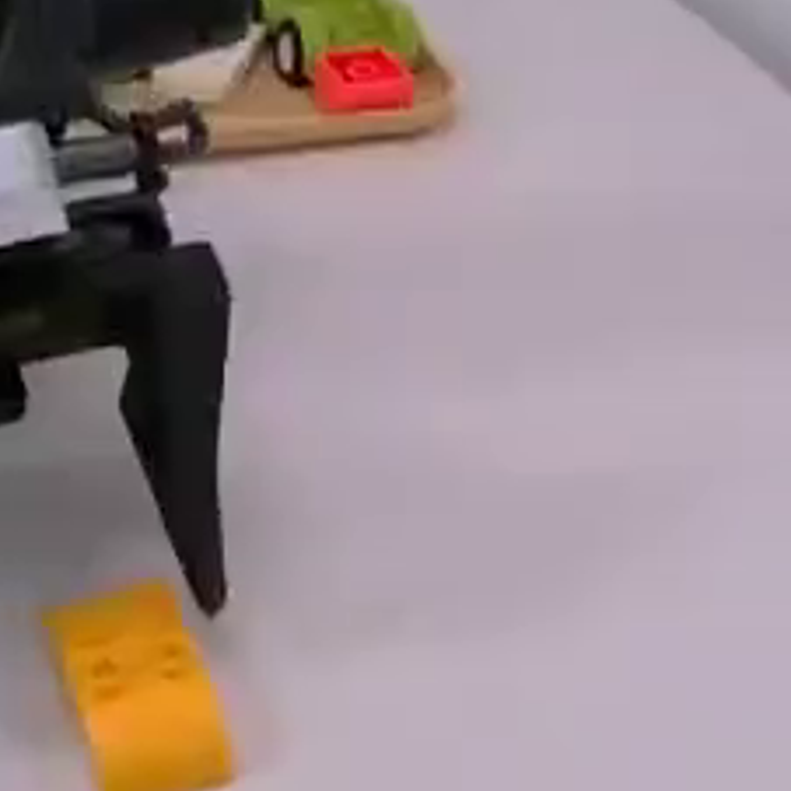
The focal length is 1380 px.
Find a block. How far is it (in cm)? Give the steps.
Location: (134, 680)
Opposite edges: (79, 717), (205, 675)
Size in the image = sqrt((205 - 79)^2 + (717 - 675)^2) = 133 px
Physical size: about 3.1 cm
Depth = focal length * physical size / size in the image = 1380 * 3.1 / 133 = 32.2 cm
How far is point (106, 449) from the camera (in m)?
0.422
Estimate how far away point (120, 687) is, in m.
0.324
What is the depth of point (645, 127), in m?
0.610
